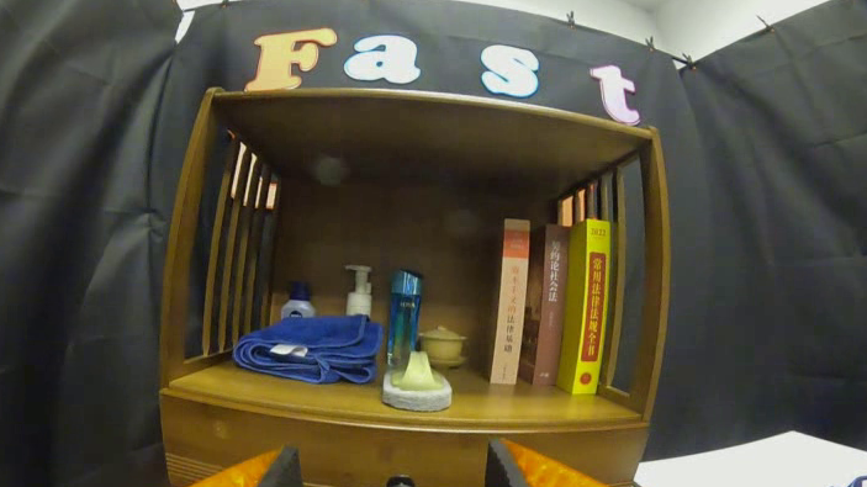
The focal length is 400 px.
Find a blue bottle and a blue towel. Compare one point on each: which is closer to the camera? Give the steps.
Blue bottle: at (405, 284), depth ≈ 69.4 cm
Blue towel: at (333, 339), depth ≈ 54.2 cm
Compare the depths: 54.2 < 69.4
Closer: blue towel
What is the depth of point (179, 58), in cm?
104.8
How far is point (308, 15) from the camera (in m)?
1.123
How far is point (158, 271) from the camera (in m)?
1.009
